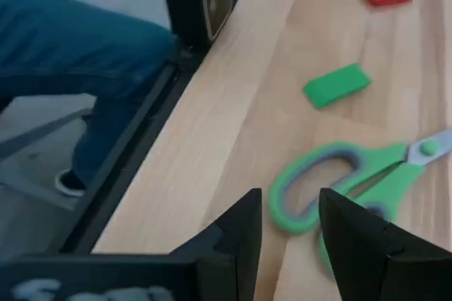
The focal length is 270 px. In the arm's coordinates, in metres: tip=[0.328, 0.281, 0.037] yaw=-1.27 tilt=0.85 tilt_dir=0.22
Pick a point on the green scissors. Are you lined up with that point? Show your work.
Green scissors: pixel (362, 181)
Spot straight below the gripper: (278, 219)
Gap right in the image ≈ 0.051 m
Gap up in the image ≈ 0.024 m
Image right, in the arm's axes = (cos(yaw), sin(yaw)) = (cos(-1.27), sin(-1.27)) = (0.296, -0.955)
Image up, in the arm's axes = (-sin(yaw), cos(yaw)) = (0.955, 0.296)
Move = gap right * image right + gap up * image up = 0.051 * (0.296, -0.955) + 0.024 * (0.955, 0.296) = (0.038, -0.042) m
New position = tip + move = (0.328, 0.281) + (0.038, -0.042) = (0.366, 0.239) m
Distance to move = sqrt(0.038^2 + (-0.042)^2) = 0.057 m
Lined up (within 0.02 m)? 0.057 >= 0.02, so no
